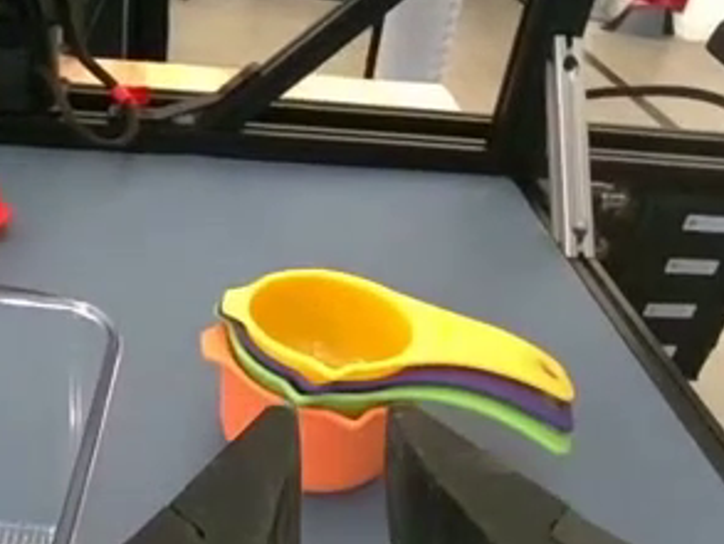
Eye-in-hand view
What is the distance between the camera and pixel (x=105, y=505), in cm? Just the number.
29.4
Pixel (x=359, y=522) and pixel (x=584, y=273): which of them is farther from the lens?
pixel (x=584, y=273)
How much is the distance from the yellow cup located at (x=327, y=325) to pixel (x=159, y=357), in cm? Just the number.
9.0
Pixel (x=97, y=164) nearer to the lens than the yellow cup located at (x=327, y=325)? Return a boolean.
false
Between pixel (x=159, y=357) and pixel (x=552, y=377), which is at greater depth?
pixel (x=159, y=357)
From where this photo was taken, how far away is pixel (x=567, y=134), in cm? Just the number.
54.9
